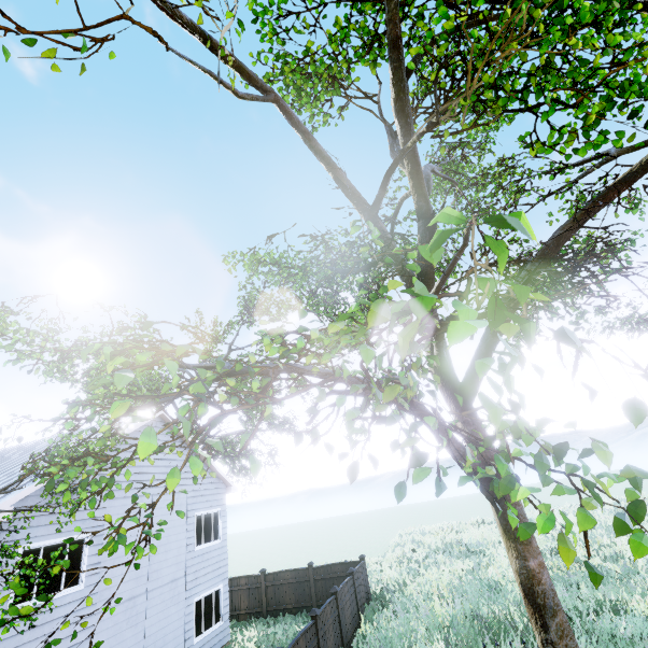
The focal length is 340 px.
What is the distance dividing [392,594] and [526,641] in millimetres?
6985

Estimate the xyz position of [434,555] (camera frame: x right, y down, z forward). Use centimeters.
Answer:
(726, 1517, 2266)

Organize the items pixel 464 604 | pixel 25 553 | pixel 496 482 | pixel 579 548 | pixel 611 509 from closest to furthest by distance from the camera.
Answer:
pixel 496 482
pixel 25 553
pixel 464 604
pixel 579 548
pixel 611 509

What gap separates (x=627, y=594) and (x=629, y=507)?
49.3 ft

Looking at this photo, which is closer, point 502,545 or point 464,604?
point 464,604

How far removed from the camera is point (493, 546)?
2279cm

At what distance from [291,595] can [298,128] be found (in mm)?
20777

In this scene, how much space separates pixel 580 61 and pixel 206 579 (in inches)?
762

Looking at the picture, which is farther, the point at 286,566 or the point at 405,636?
the point at 286,566

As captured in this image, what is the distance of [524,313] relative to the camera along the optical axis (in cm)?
281

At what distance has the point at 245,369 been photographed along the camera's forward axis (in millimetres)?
6870

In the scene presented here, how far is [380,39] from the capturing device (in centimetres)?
639

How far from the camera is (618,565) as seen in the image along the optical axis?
15875 mm

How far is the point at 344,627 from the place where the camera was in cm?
1264

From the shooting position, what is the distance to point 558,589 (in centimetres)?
1315

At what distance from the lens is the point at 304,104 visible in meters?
6.64

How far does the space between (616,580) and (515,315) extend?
65.5 ft

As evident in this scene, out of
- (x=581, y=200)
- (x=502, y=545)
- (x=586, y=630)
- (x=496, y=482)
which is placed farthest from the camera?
(x=502, y=545)

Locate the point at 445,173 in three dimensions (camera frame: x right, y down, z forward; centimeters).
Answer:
(378, -468, 1056)

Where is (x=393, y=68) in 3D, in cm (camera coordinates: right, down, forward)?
(119, -437, 578)

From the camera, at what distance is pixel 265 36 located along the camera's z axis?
769cm

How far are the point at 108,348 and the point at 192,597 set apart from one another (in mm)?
15926

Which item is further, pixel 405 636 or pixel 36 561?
pixel 405 636
